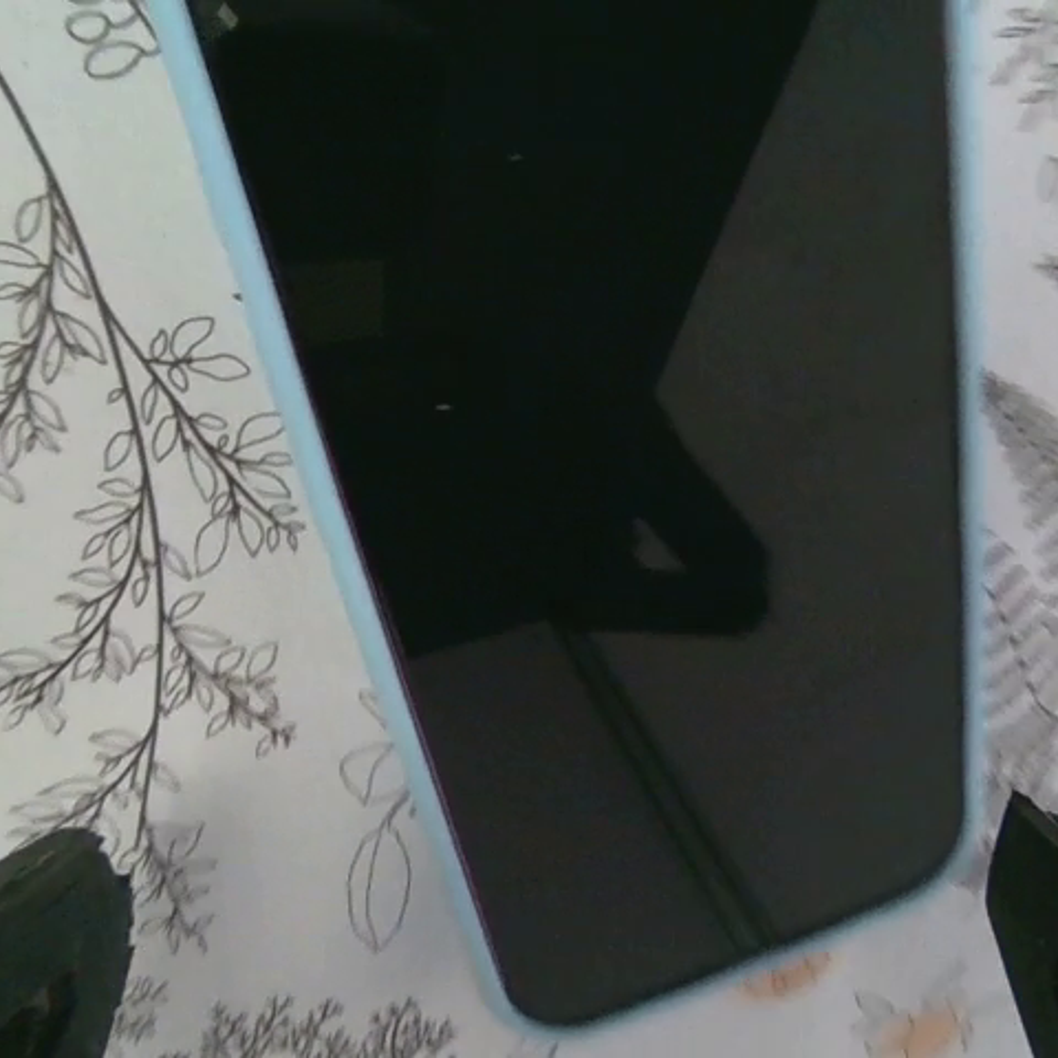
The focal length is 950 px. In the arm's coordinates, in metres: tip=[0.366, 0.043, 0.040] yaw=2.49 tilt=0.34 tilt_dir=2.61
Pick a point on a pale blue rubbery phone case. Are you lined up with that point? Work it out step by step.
Pale blue rubbery phone case: at (181, 56)
Going straight down, the gripper lands at: (527, 768)
Error right in the image ≈ -0.026 m
Error up in the image ≈ 0.076 m
Image right, in the arm's axes = (cos(yaw), sin(yaw)) = (cos(2.49), sin(2.49)) = (-0.795, 0.606)
Image up, in the arm's axes = (-sin(yaw), cos(yaw)) = (-0.606, -0.795)
Move = error right × image right + error up × image up = -0.026 × (-0.795, 0.606) + 0.076 × (-0.606, -0.795) = (-0.025, -0.076) m
Goal = tip + move = (0.366, 0.043) + (-0.025, -0.076) = (0.341, -0.033) m
Length of the move = √((-0.025)² + (-0.076)²) = 0.080 m
Lined up (within 0.02 m)? 0.080 ≥ 0.02, so no
